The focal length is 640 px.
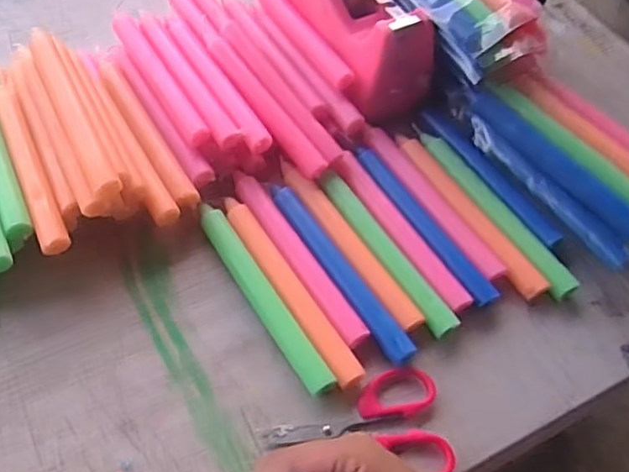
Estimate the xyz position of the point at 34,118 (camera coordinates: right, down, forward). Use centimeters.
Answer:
(-21.1, -8.8, 45.4)

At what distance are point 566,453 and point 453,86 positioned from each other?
855 millimetres

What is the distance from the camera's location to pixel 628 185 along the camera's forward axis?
0.48 meters

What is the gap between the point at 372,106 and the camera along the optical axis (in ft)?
1.77

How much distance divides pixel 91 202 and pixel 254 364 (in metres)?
0.15

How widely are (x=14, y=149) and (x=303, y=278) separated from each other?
9.04 inches

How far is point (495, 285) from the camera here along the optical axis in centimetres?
47.2

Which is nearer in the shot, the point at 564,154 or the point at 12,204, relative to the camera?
the point at 12,204

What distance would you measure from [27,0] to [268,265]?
15.18 inches

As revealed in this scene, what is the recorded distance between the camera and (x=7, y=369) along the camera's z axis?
40.1cm

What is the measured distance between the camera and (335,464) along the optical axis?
298 millimetres

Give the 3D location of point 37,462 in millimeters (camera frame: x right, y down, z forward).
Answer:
(-168, 137, 375)

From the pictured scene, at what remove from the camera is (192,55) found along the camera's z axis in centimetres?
51.3

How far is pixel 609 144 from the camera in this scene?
51.0 cm

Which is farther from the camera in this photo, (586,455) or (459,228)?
(586,455)

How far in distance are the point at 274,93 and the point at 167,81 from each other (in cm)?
8.6

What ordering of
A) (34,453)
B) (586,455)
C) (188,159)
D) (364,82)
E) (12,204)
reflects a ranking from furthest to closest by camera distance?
1. (586,455)
2. (364,82)
3. (188,159)
4. (12,204)
5. (34,453)

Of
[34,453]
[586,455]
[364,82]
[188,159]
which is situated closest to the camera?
[34,453]

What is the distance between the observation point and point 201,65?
0.51 meters

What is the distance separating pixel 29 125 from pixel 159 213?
4.77 inches

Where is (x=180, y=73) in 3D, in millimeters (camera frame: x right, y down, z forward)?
(-109, -132, 502)

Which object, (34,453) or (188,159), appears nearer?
(34,453)

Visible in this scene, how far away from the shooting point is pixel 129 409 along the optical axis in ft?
1.31
